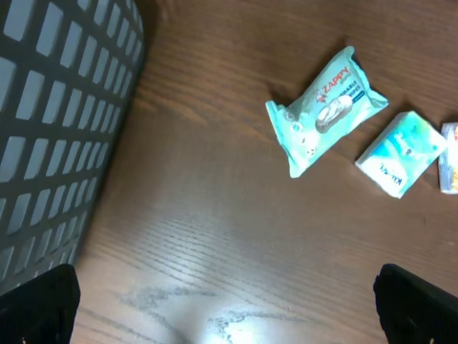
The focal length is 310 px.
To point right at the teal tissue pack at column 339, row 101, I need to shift 111 millimetres to the right and 2 millimetres up.
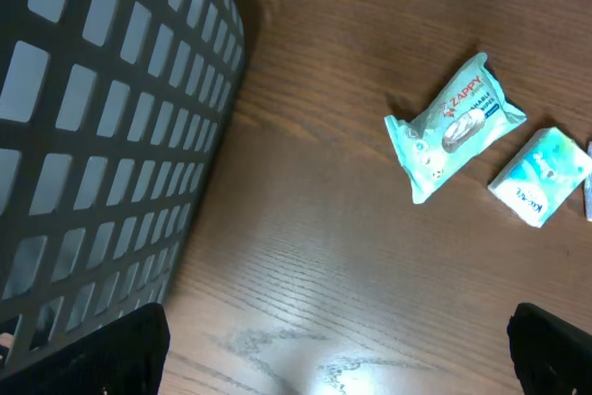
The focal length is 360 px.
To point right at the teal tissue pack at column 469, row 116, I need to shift 113 millimetres to the right and 3 millimetres up.
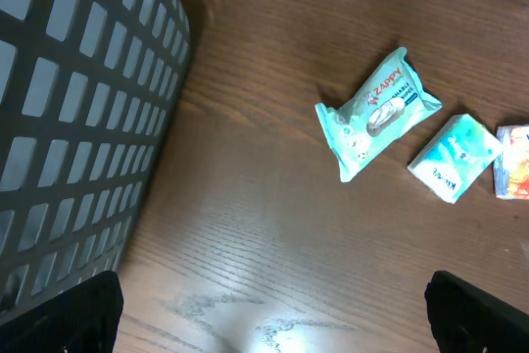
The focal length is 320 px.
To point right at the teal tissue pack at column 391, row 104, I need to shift 113 millimetres to the right and 3 millimetres up.
